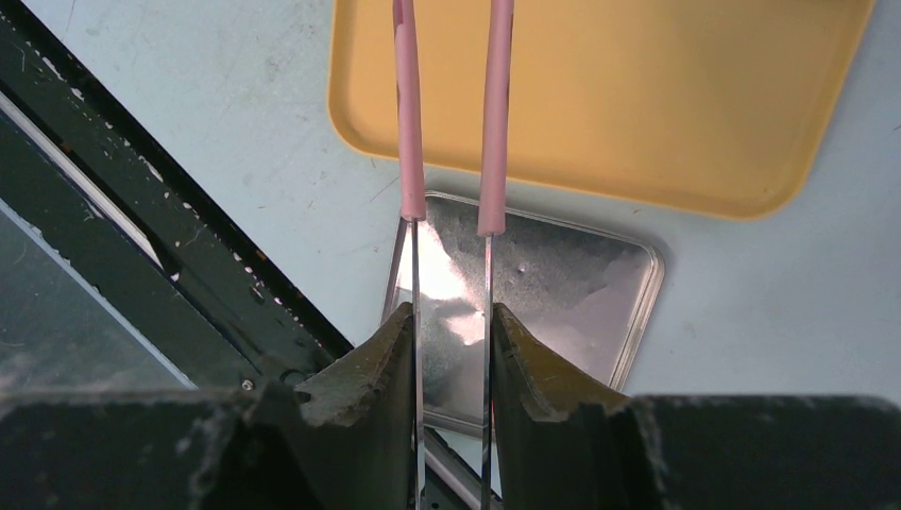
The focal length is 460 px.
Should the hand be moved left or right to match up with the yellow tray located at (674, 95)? right
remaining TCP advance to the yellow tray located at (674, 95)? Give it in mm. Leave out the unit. 178
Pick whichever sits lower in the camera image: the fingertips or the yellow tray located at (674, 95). the fingertips
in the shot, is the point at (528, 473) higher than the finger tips no
